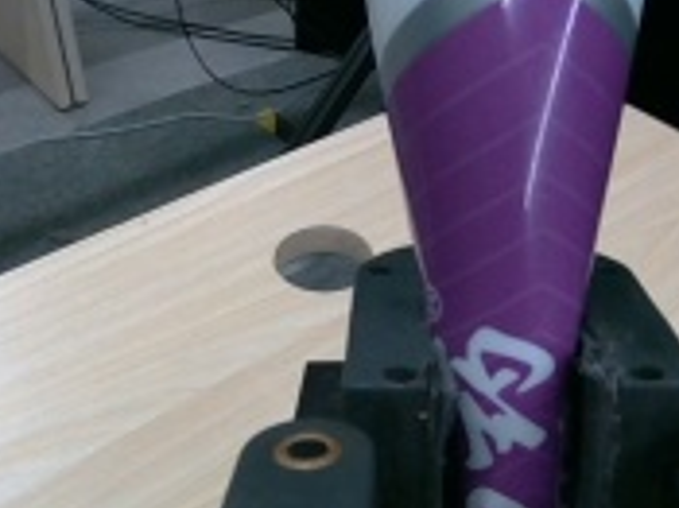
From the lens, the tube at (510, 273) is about 7.9 cm away.
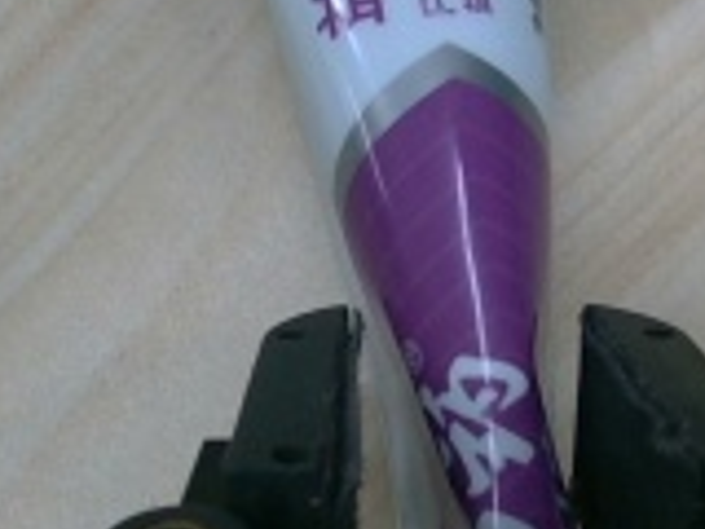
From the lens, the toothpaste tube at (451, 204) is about 8.6 cm away.
